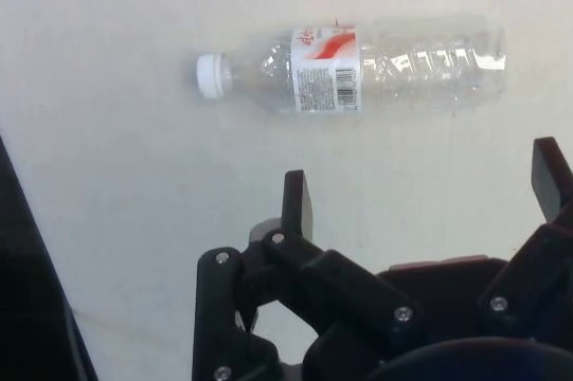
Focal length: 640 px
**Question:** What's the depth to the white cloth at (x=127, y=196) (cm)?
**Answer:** 59 cm

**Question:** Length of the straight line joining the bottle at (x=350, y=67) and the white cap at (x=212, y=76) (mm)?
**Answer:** 104 mm

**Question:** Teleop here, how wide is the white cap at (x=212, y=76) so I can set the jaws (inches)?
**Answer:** 1 in

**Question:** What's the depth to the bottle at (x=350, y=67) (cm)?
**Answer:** 45 cm

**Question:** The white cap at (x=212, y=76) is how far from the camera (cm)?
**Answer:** 48 cm

